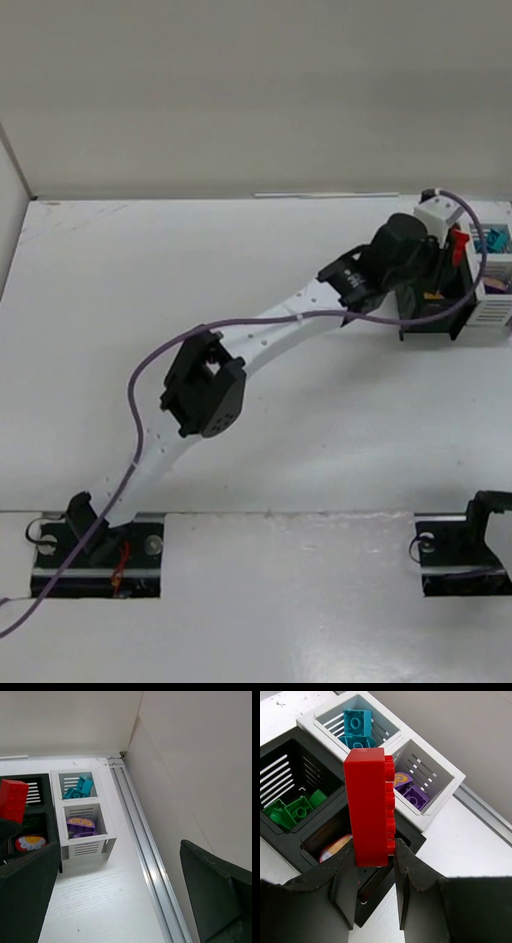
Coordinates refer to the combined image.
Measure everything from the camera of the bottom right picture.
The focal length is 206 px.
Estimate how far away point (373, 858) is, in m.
0.12
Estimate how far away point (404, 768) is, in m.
0.30
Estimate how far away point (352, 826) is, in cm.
11.3
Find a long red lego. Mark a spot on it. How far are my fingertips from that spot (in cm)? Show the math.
Where the fingertips would meet: at (376, 842), depth ≈ 14.9 cm
Long red lego: at (369, 806), depth ≈ 10.6 cm
Forward = object depth - fingertip depth = 10.6 - 14.9 = -4.3 cm
Right of the fingertips ≈ -0.2 cm
Down from the fingertips ≈ -2.3 cm
Total distance = √(forward² + right² + down²) = √((-4.3)² + (-0.2)² + (-2.3)²) = 4.9 cm
